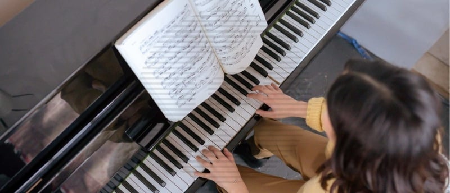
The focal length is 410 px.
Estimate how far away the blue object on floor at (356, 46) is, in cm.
202.0
